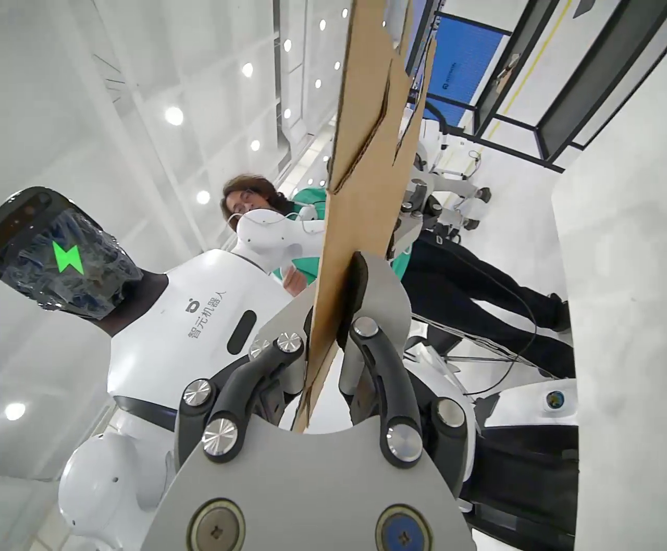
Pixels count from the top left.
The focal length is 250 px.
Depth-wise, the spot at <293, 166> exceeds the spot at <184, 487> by 5.24 m.
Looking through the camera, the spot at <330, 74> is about 5.00 m away.
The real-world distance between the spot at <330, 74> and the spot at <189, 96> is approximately 3.19 m.
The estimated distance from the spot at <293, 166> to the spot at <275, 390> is 5.75 m.
